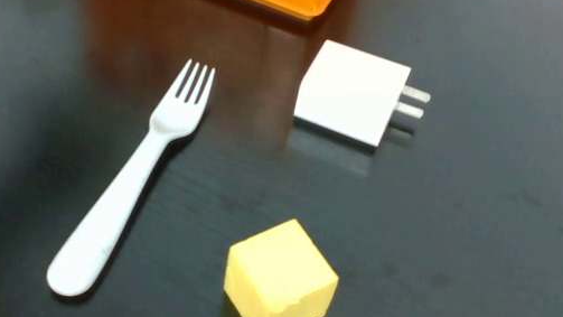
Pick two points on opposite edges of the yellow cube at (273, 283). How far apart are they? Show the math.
Real size ≈ 4.7 cm
Opposite edges: (236, 308), (320, 253)
Size in the image = √((320 − 236)² + (308 − 253)²) = 100 px
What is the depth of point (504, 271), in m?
0.340
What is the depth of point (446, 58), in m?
0.437
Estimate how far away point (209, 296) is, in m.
0.320
